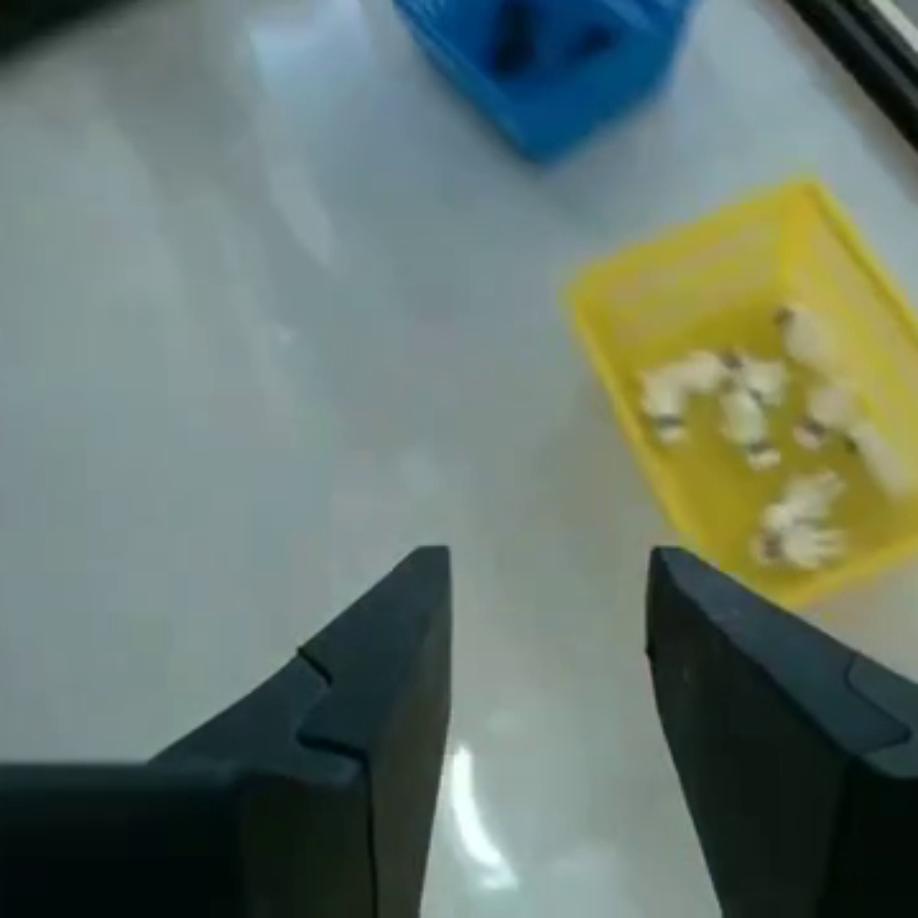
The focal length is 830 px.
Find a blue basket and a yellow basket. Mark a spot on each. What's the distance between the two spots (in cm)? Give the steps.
Blue basket: pixel (554, 100), depth ≈ 38.3 cm
Yellow basket: pixel (684, 294), depth ≈ 35.7 cm
Difference in the image plane ≈ 10.9 cm
Depth difference = 38.3 − 35.7 = 2.6 cm
Total distance = √(difference in the image plane² + depth difference²) = √(10.9² + 2.6²) = 11.2 cm
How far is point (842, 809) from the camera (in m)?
0.06
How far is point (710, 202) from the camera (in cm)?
39.8
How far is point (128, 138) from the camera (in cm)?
48.8
